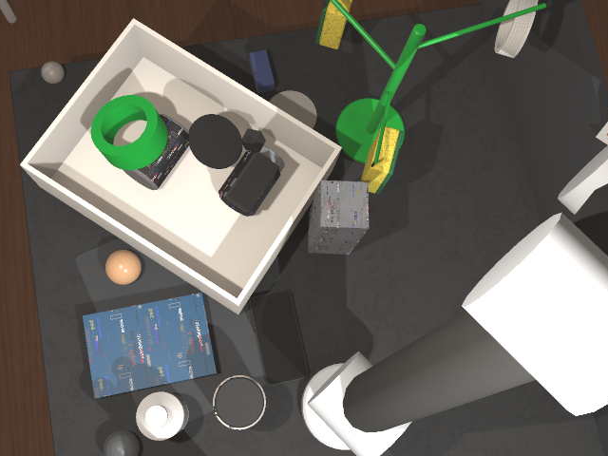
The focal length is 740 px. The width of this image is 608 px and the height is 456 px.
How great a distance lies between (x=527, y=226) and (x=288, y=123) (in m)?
0.463

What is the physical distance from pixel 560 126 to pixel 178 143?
2.018ft

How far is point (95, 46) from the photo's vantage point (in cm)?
226.3

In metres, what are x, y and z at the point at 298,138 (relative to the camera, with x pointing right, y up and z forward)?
(-0.009, 0.149, 1.226)

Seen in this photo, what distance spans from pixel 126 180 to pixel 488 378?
2.636ft

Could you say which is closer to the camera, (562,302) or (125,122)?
(562,302)

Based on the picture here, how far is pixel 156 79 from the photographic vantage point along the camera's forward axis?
1300 millimetres

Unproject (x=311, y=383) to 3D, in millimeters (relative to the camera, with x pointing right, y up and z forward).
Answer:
(11, -247, 1176)

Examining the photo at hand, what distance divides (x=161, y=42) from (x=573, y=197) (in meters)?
0.734

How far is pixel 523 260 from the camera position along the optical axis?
51.3 centimetres

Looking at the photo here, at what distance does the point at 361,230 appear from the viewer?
3.566 feet

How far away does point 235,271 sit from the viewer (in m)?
1.235

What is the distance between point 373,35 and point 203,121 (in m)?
0.389

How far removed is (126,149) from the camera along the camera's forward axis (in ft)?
3.738

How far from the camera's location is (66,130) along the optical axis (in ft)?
3.895

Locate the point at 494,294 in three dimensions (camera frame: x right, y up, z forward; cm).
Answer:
(13.4, -4.7, 52.5)

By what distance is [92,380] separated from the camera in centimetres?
114.5

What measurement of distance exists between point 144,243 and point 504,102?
700mm

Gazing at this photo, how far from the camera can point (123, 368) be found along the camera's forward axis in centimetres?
115.4
